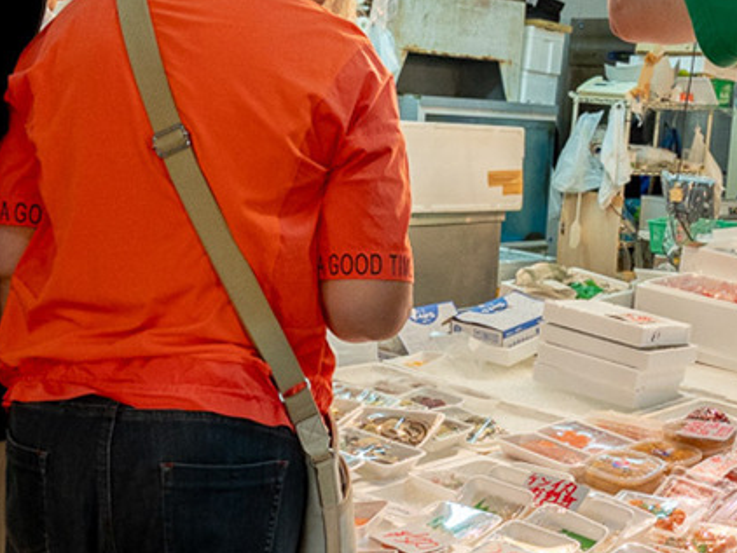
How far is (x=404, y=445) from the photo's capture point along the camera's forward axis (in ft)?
8.45

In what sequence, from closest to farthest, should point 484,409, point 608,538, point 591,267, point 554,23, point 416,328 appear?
1. point 608,538
2. point 484,409
3. point 416,328
4. point 591,267
5. point 554,23

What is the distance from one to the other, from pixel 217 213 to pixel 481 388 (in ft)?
6.53

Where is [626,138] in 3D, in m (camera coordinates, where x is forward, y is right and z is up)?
(6.57, 1.57, 0.84)

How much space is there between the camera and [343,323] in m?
1.50

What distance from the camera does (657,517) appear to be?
225 cm

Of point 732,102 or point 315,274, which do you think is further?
point 732,102

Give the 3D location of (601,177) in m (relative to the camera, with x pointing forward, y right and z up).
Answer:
(7.00, 1.51, 0.64)

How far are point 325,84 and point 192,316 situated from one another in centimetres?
34

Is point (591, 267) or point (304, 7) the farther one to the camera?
point (591, 267)

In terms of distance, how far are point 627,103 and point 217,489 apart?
5.47 m

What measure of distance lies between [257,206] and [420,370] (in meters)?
2.05

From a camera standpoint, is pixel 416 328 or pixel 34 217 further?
pixel 416 328

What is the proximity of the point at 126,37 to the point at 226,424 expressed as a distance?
516 mm

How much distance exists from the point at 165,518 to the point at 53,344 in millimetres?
277

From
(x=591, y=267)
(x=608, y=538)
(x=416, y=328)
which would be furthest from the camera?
(x=591, y=267)

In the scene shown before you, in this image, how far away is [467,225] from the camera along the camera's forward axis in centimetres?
426

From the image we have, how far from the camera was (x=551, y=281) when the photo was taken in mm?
4224

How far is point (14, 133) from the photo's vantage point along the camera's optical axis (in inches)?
62.1

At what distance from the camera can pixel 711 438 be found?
2759 mm

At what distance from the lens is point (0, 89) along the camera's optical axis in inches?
68.0

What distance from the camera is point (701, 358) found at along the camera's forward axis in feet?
11.9

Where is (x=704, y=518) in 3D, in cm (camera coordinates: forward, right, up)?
(227, 71, -51)
